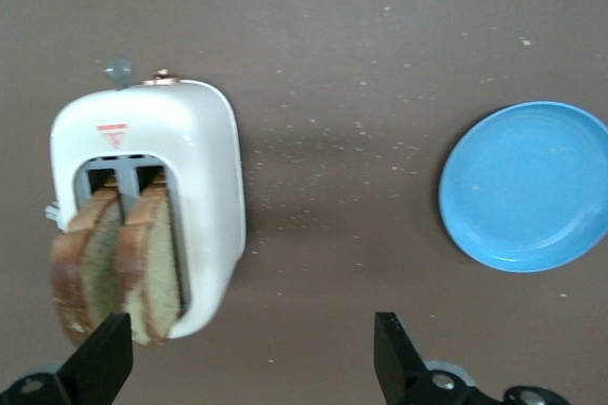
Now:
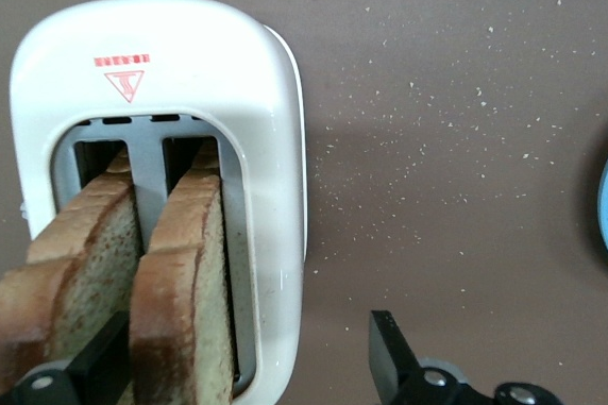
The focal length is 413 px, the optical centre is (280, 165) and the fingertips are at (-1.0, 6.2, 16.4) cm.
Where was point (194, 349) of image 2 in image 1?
[144, 268]
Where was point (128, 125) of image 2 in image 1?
[116, 161]
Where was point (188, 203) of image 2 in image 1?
[146, 202]
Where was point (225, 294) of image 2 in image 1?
[173, 255]
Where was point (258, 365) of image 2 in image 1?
[193, 296]
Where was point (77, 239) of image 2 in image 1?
[90, 221]
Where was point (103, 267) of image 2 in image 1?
[103, 236]
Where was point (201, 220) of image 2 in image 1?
[151, 210]
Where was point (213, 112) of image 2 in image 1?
[161, 154]
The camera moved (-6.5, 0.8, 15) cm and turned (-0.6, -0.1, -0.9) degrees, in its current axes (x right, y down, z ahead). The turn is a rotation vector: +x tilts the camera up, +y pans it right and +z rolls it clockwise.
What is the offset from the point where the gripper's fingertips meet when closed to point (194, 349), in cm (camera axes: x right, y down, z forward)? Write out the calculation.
Match in image 1: (144, 268)
Lens distortion: small
Corrected for the turn = (144, 268) rotated by (0.6, 0.1, 0.9) degrees = (144, 261)
Parallax in y = 261 - 349 = -88 px
Pixels from centre = 261 - 165 = 96 px
Depth = (focal length × move down - pixels from centre × move ahead) / parallax = (413 × 0.8 - 96 × 15) / (-88) = (330.4 - 1440) / (-88) = -1109.6 / (-88) = 12.6 cm
Right of the camera = (x - centre x) × depth / focal length = (194 - 280) × 12.6 / 413 = -2.6 cm
Down from the camera = (y - centre y) × depth / focal length = (349 - 165) × 12.6 / 413 = 5.6 cm
From the fingertips = (right, down, depth) - fingertips = (-2.6, 5.6, 12.6) - (-1.0, 6.2, 16.4) = (-1.6, -0.6, -3.8) cm
Between the fingers? maybe
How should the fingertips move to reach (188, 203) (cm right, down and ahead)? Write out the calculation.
Match in image 1: (146, 202)
Lens distortion: small
Corrected for the turn = (146, 202) rotated by (0.6, 0.1, 0.9) degrees = (146, 196)
Parallax in x = 146 - 188 = -42 px
Pixels from centre = 146 - 280 = -134 px
Depth = (focal length × move right - pixels from centre × move ahead) / parallax = (413 × (-6.5) - (-134) × 15) / (-42) = (-2684.5 - (-2010)) / (-42) = -674.5 / (-42) = 16.1 cm
Right of the camera = (x - centre x) × depth / focal length = (188 - 280) × 16.1 / 413 = -3.6 cm
Down from the camera = (y - centre y) × depth / focal length = (203 - 165) × 16.1 / 413 = 1.5 cm
From the fingertips = (right, down, depth) - fingertips = (-3.6, 1.5, 16.1) - (-1.0, 6.2, 16.4) = (-2.6, -4.7, -0.3) cm
Between the fingers? no
